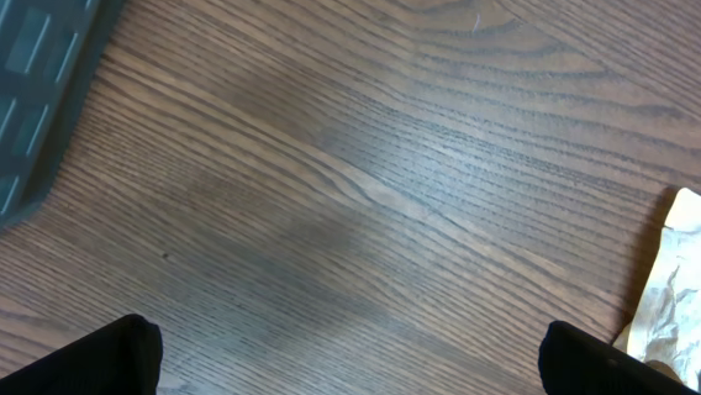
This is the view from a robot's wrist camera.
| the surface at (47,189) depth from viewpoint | 8.8in. |
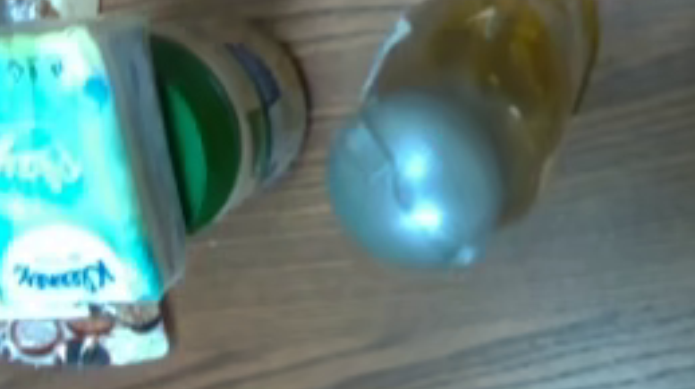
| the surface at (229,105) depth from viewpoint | 10.5in. |
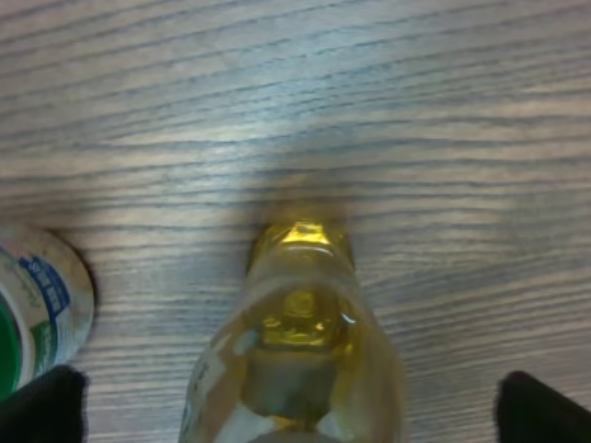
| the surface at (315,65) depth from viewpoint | 8.0in. |
